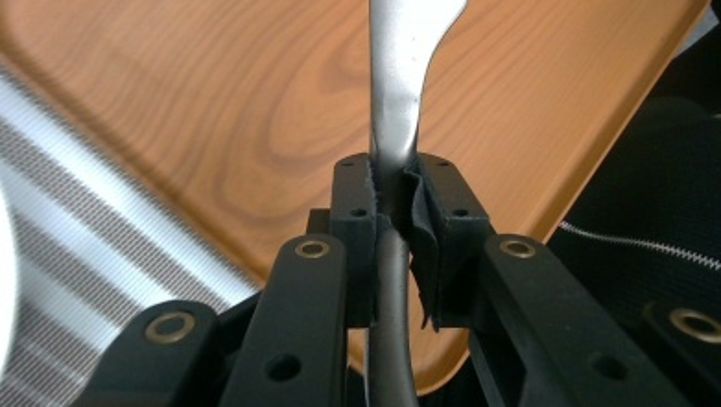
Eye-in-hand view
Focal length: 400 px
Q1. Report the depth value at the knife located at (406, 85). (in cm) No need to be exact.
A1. Estimated at 9 centimetres.

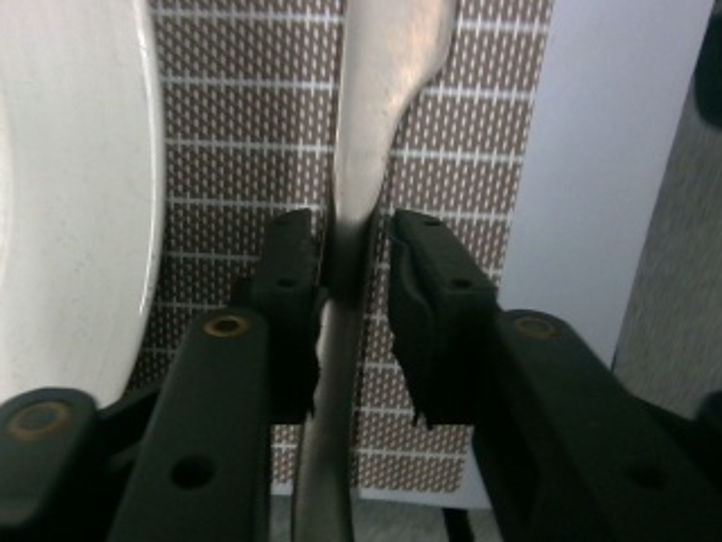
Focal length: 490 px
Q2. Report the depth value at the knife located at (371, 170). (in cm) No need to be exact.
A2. Estimated at 10 centimetres.

